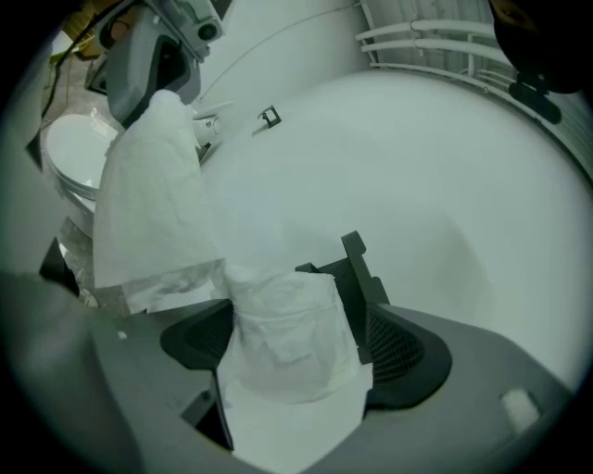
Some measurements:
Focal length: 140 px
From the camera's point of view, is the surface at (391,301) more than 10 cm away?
Yes.
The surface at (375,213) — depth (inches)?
10.0 in.
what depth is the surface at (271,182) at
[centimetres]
44.3 cm.
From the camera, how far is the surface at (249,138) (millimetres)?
868 mm.
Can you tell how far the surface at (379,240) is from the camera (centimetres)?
23.1 cm.
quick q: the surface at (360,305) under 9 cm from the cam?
No.
